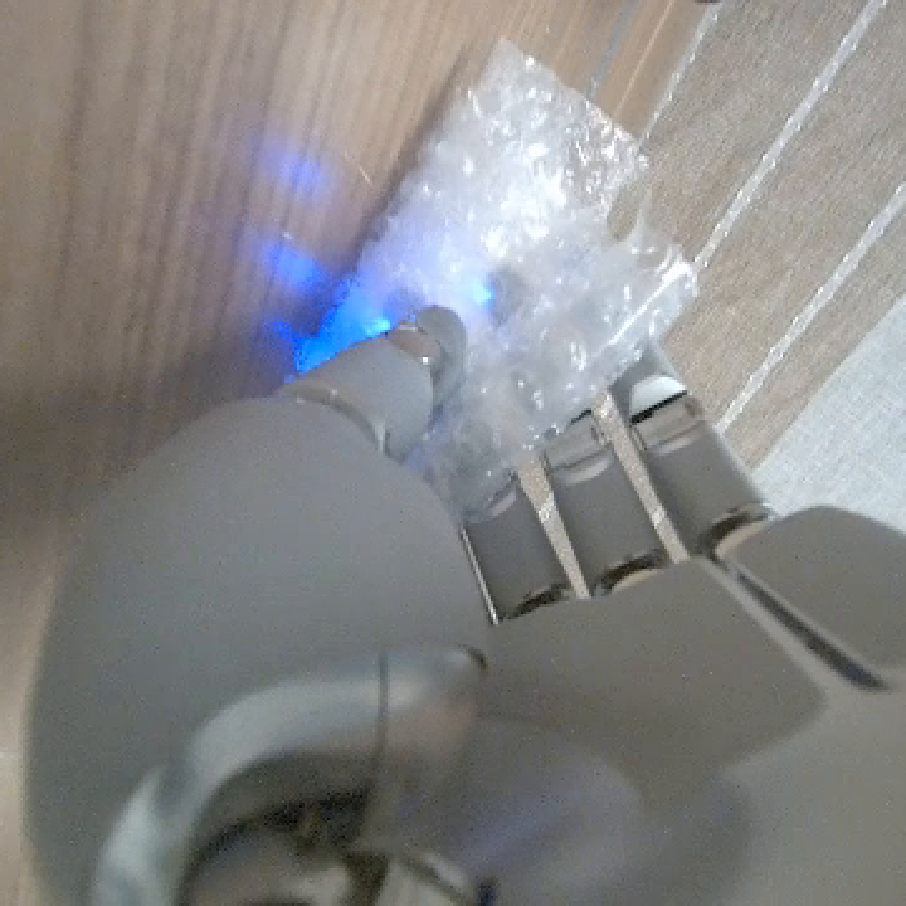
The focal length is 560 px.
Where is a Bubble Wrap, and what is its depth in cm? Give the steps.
Location: (492, 247)
Edge pixels: (403, 181), (606, 384)
Apparent size = sqrt((606 - 403)^2 + (384 - 181)^2) = 287 px
Physical size ≈ 7.0 cm
Depth = focal length * physical size / apparent size = 560 * 7.0 / 287 = 13.7 cm
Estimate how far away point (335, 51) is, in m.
0.103
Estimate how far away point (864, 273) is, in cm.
50.5
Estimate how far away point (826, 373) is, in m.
0.539
